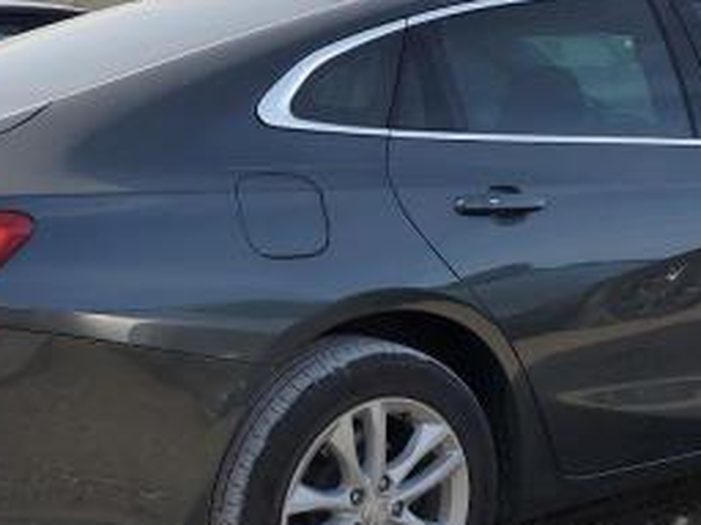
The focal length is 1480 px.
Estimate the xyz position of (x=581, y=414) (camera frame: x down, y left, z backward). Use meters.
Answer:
(0.37, -0.56, -3.55)

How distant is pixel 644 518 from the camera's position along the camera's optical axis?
4227 mm

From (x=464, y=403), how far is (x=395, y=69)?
79 cm

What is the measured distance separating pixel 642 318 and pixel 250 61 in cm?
116

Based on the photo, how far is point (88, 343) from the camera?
2807 millimetres

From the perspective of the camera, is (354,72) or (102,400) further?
(354,72)

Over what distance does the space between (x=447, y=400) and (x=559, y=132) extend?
0.78m

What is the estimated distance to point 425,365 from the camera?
10.6 ft

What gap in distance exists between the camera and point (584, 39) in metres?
3.82

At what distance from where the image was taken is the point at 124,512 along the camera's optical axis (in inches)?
114

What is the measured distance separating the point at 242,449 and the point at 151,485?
8.1 inches

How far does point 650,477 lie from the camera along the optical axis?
3768 mm

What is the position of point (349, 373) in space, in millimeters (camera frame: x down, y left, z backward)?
(233, 2, -3098)

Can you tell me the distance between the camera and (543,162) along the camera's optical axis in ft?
11.6

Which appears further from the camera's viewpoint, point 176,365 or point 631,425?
point 631,425

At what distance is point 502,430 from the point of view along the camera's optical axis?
11.4 feet

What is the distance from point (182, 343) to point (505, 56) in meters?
1.24

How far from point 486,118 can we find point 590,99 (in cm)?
37

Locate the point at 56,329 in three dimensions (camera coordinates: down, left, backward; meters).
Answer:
(0.13, 0.55, -2.78)

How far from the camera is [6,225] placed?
9.16ft

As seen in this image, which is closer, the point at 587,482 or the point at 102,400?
the point at 102,400
